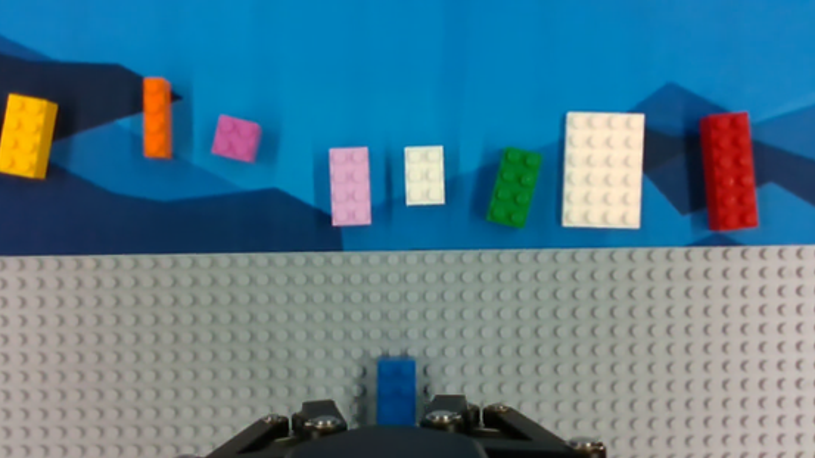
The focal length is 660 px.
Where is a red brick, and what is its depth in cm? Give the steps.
Pixel: (727, 170)
Edges: (723, 114), (734, 230)
Apparent size = sqrt((734 - 723)**2 + (230 - 114)**2) = 117 px
Real size ~ 4.8 cm
Depth = focal length * real size / apparent size = 660 * 4.8 / 117 = 27.1 cm
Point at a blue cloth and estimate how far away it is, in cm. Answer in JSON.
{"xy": [354, 47], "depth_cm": 28.6}
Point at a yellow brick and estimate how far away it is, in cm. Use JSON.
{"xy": [27, 134], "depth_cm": 27.7}
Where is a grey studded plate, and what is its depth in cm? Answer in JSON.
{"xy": [680, 357], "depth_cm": 28.9}
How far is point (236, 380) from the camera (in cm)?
28.8
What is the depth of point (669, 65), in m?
0.287
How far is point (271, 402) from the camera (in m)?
0.288
